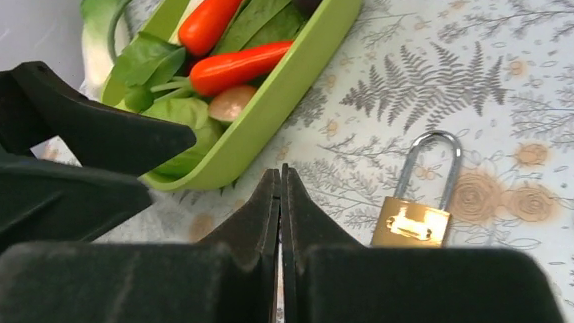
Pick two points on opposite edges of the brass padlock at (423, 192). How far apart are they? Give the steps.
Actual span ≈ 4.6 cm
Edge pixels: (397, 185), (449, 200)
Span in the image = √((449 − 397)² + (200 − 185)²) = 54 px
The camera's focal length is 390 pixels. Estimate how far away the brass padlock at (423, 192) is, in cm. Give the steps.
Depth = focal length × actual span ÷ span in the image = 390 × 4.6 ÷ 54 = 33.2 cm
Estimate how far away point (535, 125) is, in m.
0.314
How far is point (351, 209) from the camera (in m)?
0.367
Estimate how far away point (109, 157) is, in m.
0.252
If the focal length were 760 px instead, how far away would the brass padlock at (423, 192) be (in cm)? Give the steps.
Depth = focal length × actual span ÷ span in the image = 760 × 4.6 ÷ 54 = 64.7 cm
